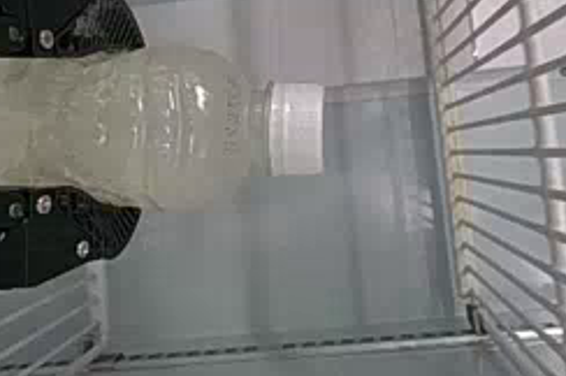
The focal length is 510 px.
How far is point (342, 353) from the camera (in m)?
0.34
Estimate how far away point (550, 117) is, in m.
0.21
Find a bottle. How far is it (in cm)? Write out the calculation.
Position in the image: (144, 126)
Edges: (119, 56), (119, 203)
Span in the image = 203 - 56 = 147 px
Real span ~ 4.3 cm
Depth = focal length * real span / span in the image = 510 * 4.3 / 147 = 14.9 cm
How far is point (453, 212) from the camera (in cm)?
36.8
